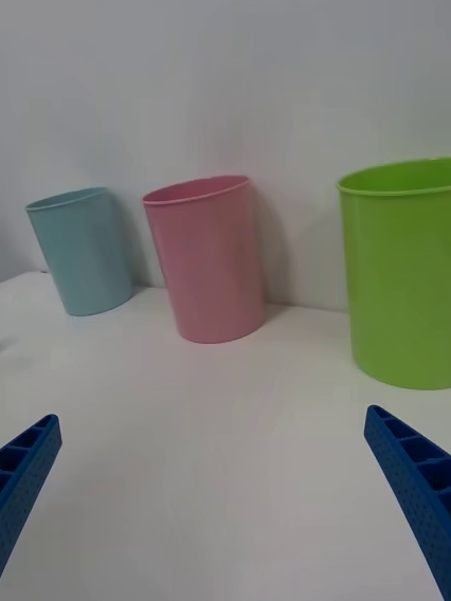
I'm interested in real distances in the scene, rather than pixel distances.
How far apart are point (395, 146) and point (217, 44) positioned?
26.6 cm

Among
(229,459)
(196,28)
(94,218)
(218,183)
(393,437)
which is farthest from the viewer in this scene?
(94,218)

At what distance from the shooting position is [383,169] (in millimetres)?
478

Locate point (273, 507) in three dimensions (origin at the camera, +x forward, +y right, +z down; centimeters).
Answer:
(36.6, 4.3, 18.3)

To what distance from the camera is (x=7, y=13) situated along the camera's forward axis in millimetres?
709

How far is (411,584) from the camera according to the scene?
0.966 ft

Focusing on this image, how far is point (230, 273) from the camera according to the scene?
1.883 ft

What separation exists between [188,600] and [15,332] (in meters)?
0.631

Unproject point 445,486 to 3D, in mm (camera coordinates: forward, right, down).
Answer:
(118, 62, 53)

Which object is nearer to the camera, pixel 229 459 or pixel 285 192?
pixel 229 459

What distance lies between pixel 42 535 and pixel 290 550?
0.229 m

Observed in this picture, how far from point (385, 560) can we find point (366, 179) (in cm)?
37.4

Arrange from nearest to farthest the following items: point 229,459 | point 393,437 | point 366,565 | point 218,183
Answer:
point 393,437
point 366,565
point 229,459
point 218,183

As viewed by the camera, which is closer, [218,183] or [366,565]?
[366,565]

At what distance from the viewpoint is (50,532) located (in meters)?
0.380

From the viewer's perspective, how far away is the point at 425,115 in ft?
1.483

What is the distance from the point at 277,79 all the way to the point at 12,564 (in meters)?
0.597

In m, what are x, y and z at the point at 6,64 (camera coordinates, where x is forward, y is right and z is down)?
(0.778, -0.418, -0.454)

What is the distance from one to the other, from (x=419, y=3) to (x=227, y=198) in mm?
271

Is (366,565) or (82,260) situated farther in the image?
(82,260)

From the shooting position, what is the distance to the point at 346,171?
20.91 inches

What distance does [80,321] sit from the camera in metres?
0.781

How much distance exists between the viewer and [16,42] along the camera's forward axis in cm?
73.7
